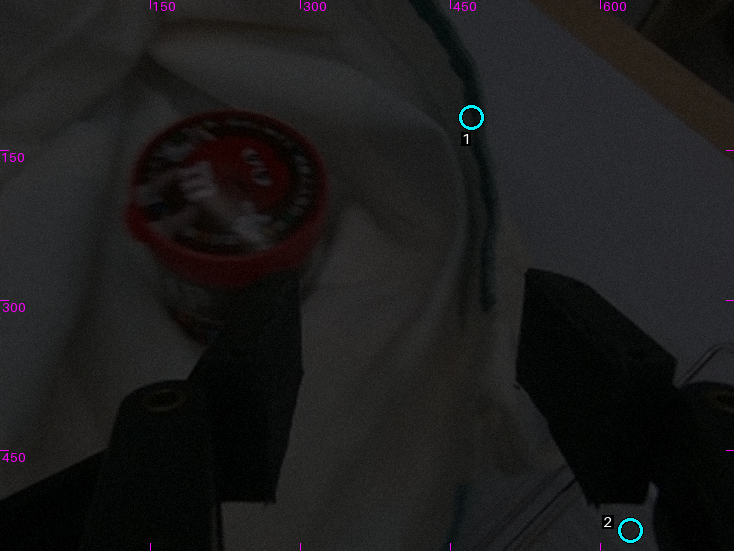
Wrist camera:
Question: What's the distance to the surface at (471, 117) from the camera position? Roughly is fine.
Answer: 7 inches.

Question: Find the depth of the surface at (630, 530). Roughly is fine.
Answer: 8 inches.

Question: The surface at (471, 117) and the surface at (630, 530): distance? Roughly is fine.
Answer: 7 inches.

